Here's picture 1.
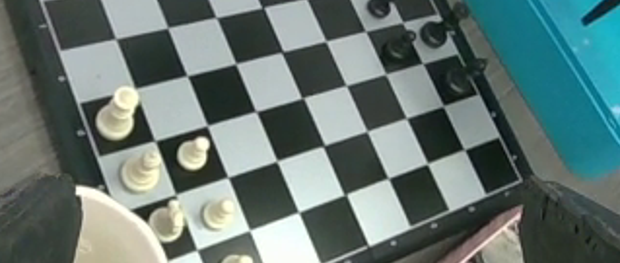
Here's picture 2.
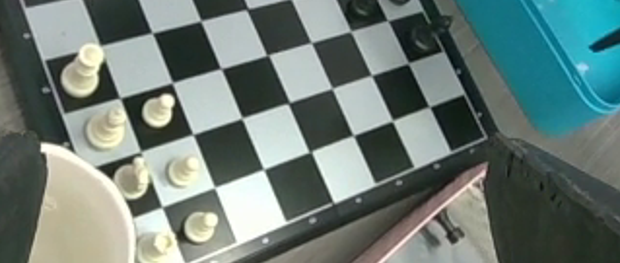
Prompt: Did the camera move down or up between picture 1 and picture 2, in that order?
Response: down

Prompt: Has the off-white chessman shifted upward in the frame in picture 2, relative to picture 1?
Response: yes

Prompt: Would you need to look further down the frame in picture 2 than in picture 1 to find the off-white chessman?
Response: no

